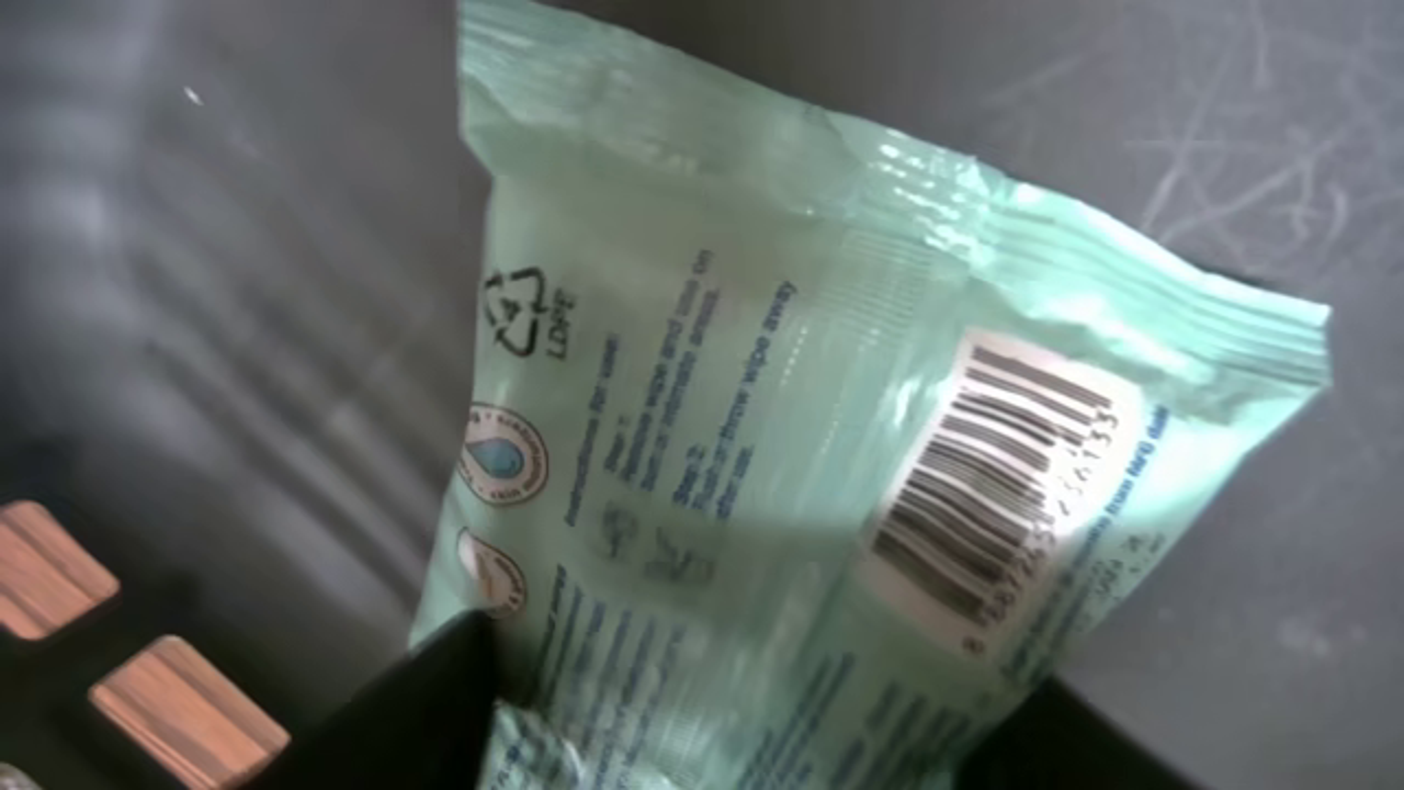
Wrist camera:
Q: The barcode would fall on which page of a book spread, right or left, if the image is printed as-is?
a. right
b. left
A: a
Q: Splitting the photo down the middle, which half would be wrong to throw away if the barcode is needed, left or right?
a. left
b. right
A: b
